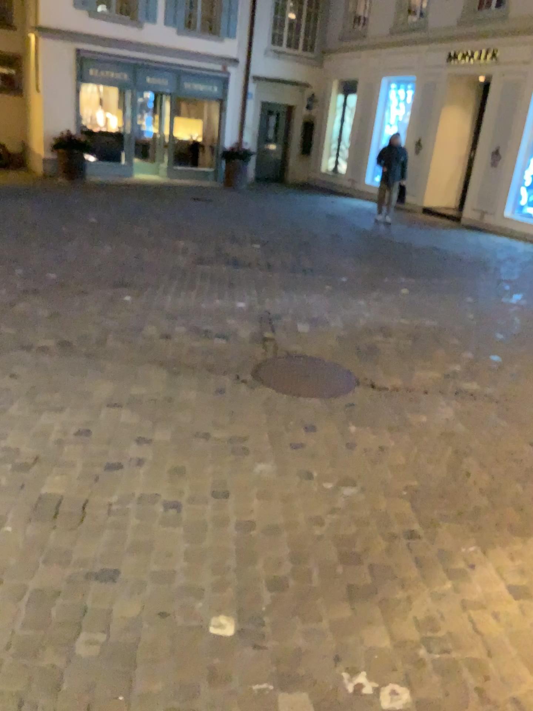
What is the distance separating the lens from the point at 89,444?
2.91 metres

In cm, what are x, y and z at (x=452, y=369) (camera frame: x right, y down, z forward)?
(138, 16, 439)

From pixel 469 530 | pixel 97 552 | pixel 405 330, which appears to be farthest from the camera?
pixel 405 330

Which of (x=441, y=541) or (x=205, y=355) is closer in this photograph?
(x=441, y=541)

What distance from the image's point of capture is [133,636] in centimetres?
184

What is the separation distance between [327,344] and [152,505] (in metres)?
2.38

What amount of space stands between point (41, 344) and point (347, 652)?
3.04m

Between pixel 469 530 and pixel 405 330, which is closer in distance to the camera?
pixel 469 530

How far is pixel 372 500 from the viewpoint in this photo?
8.91ft

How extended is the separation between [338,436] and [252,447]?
0.53 metres

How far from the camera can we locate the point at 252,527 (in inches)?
95.3

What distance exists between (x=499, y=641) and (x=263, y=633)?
2.64 ft

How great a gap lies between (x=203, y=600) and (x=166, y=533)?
0.37 meters

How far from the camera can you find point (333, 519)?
2541 millimetres

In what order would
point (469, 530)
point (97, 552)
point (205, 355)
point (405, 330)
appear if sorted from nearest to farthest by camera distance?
point (97, 552), point (469, 530), point (205, 355), point (405, 330)

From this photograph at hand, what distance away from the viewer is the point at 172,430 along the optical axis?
313 centimetres

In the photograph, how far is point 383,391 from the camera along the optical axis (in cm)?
395

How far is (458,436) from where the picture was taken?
340 cm

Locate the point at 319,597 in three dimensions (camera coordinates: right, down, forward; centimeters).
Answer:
(19, 88, 210)

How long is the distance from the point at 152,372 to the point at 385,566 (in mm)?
2067

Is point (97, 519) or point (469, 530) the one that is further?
point (469, 530)

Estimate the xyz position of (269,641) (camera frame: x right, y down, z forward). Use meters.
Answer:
(0.01, 0.92, 1.87)

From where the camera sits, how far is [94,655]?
1.76 m
